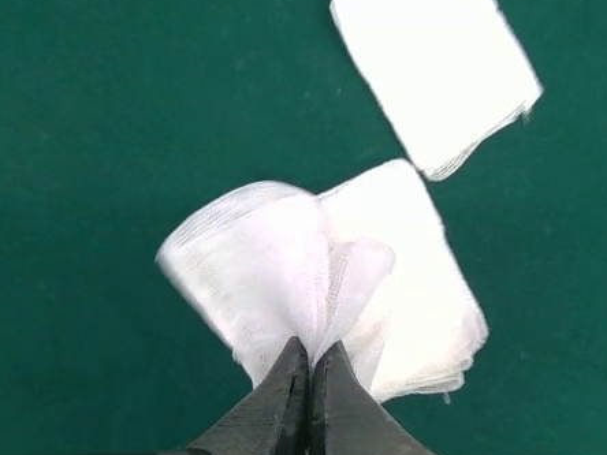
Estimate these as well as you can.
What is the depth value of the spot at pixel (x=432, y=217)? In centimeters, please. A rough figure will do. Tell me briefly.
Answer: Somewhere near 17 cm.
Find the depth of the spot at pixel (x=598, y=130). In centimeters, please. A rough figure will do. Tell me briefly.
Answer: About 18 cm.
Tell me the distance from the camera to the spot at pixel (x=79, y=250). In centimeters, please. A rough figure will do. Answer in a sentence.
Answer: It's 17 cm away.
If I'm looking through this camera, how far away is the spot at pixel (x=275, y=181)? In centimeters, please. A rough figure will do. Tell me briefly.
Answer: Approximately 17 cm.
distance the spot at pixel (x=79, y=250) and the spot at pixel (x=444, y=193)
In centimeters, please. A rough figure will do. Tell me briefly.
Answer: approx 12 cm
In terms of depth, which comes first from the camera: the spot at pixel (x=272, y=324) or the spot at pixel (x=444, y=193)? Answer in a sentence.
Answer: That would be the spot at pixel (x=272, y=324).
